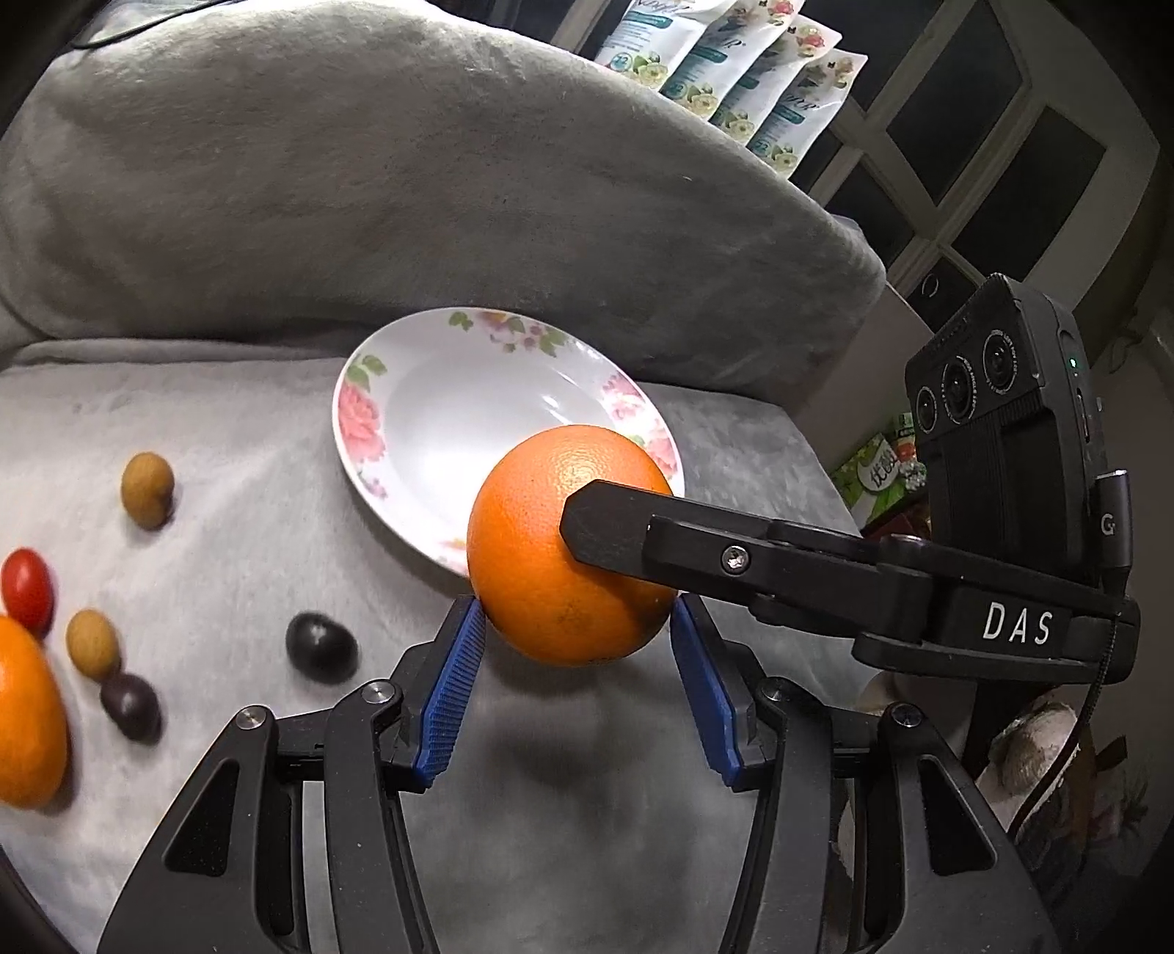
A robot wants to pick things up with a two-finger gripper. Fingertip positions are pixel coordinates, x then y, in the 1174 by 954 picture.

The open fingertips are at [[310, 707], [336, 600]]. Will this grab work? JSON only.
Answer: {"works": true}

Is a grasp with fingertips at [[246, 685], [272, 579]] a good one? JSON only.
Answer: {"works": false, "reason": "misses"}

